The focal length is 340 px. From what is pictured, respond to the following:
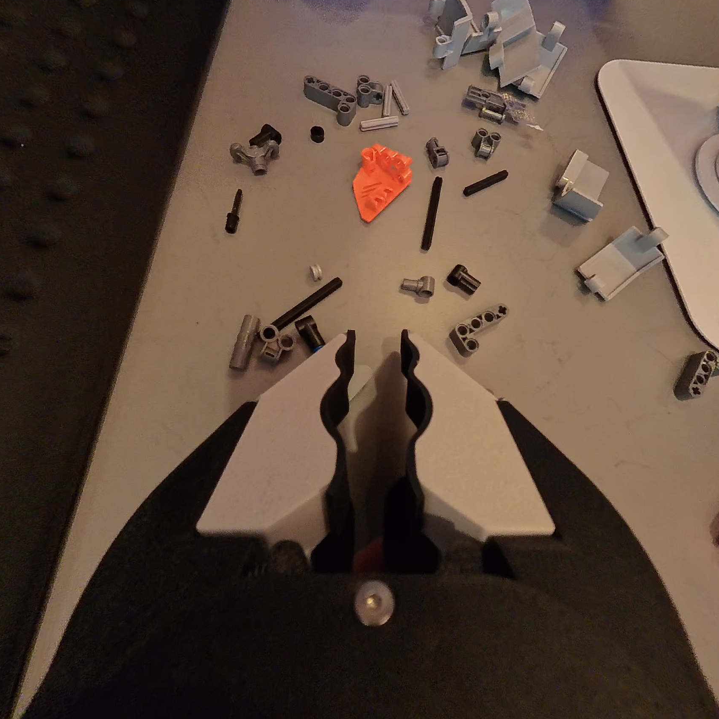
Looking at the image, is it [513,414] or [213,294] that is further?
[213,294]

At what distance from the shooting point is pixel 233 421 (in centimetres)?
8.8

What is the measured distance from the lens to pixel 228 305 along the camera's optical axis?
16.0 cm

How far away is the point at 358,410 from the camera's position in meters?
0.151

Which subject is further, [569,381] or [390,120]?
[390,120]

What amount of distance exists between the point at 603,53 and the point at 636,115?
0.064 meters

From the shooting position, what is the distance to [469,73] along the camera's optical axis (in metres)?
0.225

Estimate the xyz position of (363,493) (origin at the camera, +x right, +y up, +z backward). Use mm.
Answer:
(2, -56, -140)

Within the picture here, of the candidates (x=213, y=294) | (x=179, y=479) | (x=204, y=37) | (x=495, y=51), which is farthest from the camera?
(x=495, y=51)

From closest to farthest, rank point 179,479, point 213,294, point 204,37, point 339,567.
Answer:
point 179,479 → point 339,567 → point 213,294 → point 204,37

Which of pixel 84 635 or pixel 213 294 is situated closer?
pixel 84 635

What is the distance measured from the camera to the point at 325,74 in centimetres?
21.1

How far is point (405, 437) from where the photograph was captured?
149mm

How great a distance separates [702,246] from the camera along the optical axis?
19.7 cm

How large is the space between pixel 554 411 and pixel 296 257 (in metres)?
0.147

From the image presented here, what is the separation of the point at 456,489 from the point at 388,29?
0.291m

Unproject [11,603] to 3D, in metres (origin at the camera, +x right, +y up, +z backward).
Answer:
(-0.106, -0.075, -0.108)

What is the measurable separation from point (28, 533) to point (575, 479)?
6.34 inches

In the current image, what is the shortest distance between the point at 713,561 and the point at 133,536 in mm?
225

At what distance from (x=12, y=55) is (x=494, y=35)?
259 millimetres

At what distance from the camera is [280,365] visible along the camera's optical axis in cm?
15.4

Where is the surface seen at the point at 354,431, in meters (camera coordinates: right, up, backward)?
(-0.002, -0.032, -0.148)

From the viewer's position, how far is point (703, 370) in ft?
0.543
